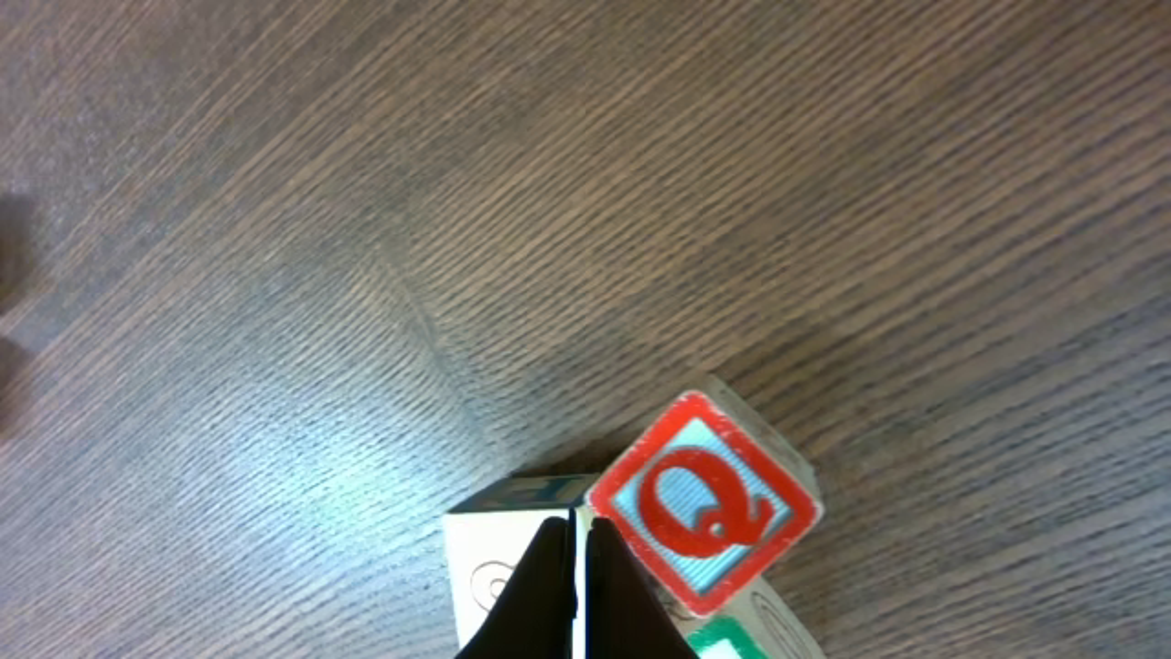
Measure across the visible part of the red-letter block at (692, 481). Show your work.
Real span ≈ 3.0 cm
Opposite edges: (644, 433), (772, 561)
Span in the image = √((772 - 644)² + (561 - 433)²) = 181 px
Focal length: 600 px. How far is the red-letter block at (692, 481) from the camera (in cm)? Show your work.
Depth = focal length · real span / span in the image = 600 · 3.0 / 181 = 9.9 cm
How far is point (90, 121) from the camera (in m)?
0.19
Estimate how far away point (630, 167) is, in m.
0.13
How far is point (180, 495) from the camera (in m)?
0.18
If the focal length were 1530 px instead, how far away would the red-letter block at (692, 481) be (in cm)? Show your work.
Depth = focal length · real span / span in the image = 1530 · 3.0 / 181 = 25.4 cm
